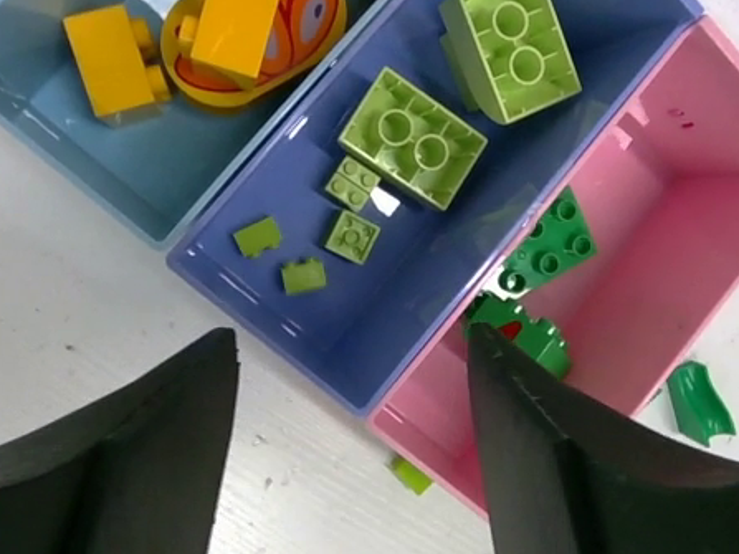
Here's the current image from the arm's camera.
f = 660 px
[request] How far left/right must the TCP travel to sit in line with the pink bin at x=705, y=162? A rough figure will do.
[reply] Right: 14 centimetres
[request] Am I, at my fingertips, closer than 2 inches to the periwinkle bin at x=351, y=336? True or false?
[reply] False
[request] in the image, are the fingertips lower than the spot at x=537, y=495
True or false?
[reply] False
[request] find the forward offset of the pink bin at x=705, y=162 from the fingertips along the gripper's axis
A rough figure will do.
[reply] 12 centimetres
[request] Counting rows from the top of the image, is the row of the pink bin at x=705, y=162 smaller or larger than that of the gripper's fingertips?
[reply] Smaller
